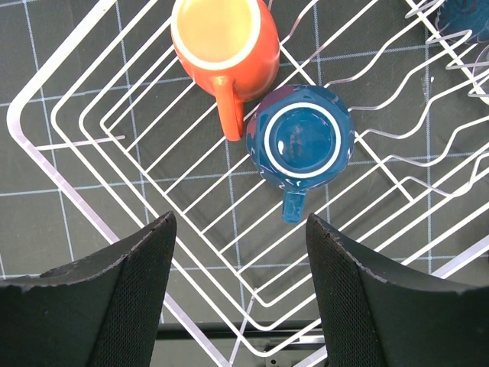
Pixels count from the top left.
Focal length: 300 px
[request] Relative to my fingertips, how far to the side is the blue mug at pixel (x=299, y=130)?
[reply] To be in line with the blue mug at pixel (x=299, y=130), the fingertips should slide 36 millimeters to the right.
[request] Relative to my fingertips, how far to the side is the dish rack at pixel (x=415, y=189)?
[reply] To be in line with the dish rack at pixel (x=415, y=189), the fingertips should slide 179 millimeters to the right.
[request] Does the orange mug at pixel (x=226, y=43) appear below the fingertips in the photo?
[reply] Nope.
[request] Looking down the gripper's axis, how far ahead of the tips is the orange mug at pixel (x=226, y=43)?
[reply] In the pointing direction, the distance still to close between the jaws and the orange mug at pixel (x=226, y=43) is 106 millimeters.
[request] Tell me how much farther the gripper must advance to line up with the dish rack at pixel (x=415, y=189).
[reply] For the fingertips to be even with the dish rack at pixel (x=415, y=189), the arm must advance 113 millimeters.
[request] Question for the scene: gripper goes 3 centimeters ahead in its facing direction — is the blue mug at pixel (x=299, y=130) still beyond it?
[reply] Yep
